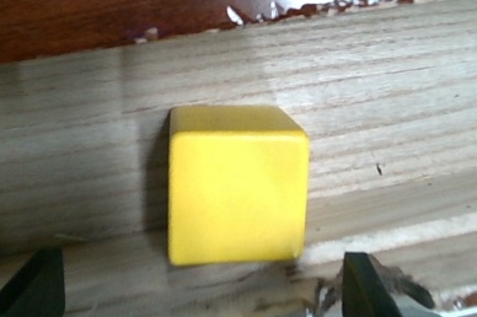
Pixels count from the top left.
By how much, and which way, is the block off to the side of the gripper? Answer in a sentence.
For the fingers to line up with the block, the hand should shift 11 millimeters to the right.
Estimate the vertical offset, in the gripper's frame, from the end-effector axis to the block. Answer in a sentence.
According to the wrist camera, the block sits relative to the claw's center line at 35 millimeters up.
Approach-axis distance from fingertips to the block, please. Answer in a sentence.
Ignoring sideways offset, the block is ahead of the fingertips along the gripper's pointing direction by 7 millimeters.
